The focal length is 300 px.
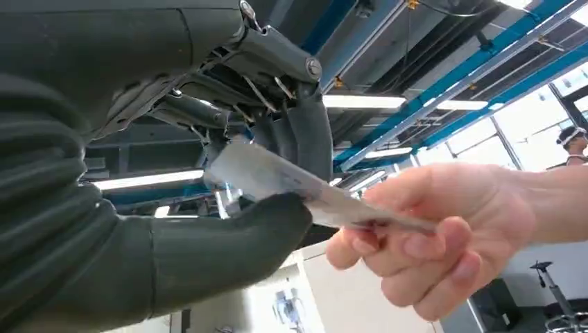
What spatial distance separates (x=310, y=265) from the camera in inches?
16.62

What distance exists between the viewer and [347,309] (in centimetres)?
41.7

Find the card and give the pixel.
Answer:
[277, 182]

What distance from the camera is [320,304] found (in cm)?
40.5

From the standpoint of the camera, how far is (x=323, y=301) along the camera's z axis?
1.342 feet
